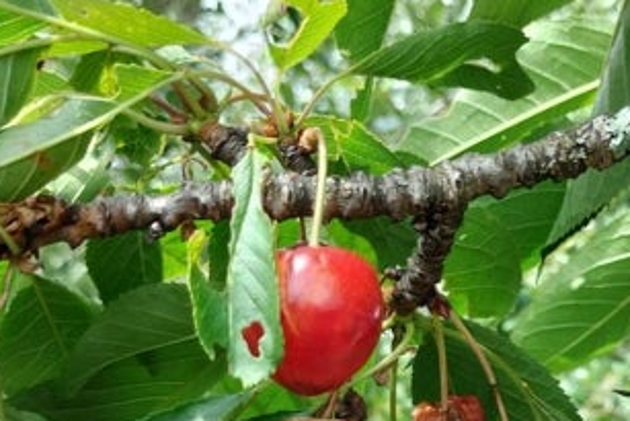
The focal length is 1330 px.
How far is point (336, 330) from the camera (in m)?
0.211
